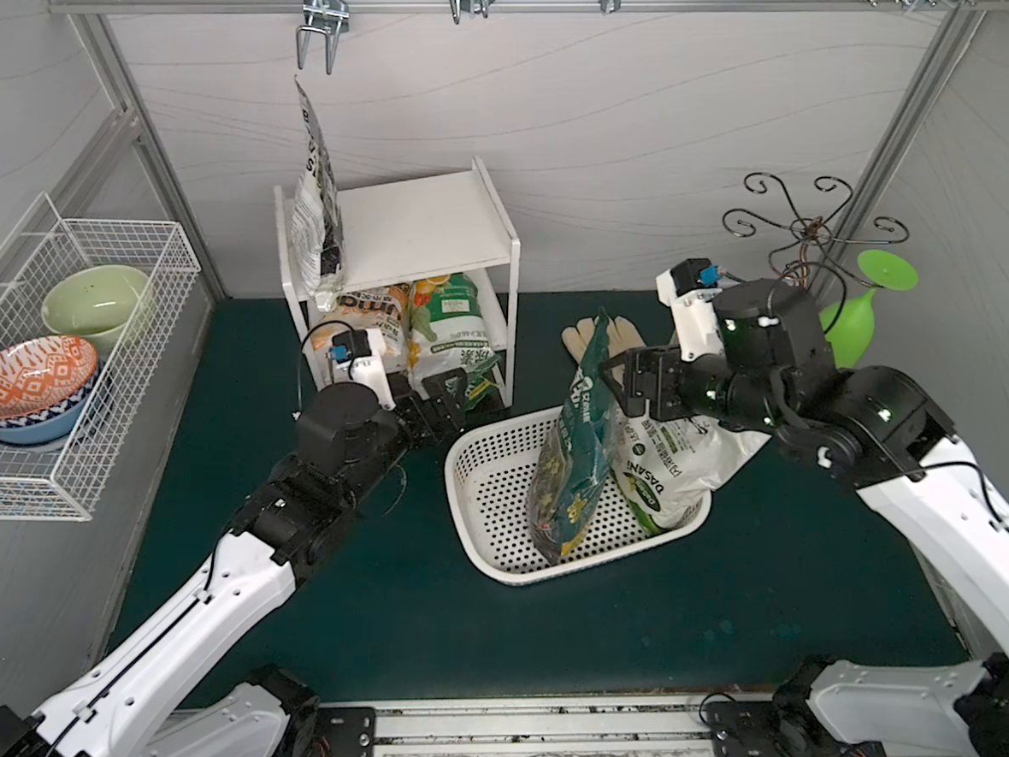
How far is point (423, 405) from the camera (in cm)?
65.0
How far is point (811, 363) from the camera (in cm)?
47.2
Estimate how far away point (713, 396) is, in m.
0.540
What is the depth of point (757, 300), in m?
0.472
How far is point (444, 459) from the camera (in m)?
0.903
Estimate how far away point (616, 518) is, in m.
0.932
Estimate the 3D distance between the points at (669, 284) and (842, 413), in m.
0.204
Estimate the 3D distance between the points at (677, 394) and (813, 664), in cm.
37.2
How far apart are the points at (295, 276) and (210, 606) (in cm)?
38.6
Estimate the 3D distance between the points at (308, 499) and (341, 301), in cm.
37.6
